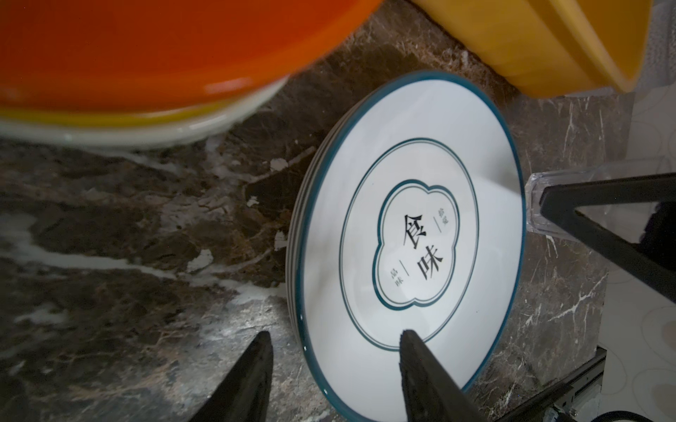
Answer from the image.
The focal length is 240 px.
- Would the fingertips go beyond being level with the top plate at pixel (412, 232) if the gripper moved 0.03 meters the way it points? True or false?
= false
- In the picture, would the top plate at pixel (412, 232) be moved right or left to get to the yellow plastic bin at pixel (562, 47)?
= right
